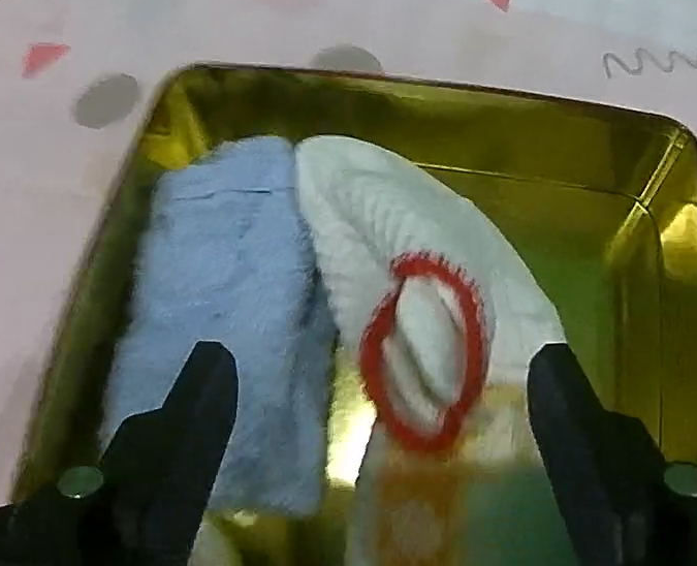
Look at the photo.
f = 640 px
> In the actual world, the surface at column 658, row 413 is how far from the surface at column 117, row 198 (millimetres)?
Around 176 mm.
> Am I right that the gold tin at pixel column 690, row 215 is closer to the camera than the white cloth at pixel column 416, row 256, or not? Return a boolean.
False
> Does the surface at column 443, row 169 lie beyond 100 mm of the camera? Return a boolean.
True
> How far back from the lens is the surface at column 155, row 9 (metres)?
Around 0.274 m.
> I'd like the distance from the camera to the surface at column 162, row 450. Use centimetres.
Around 8.8 cm.
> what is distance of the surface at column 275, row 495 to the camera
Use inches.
Around 6.7 in.
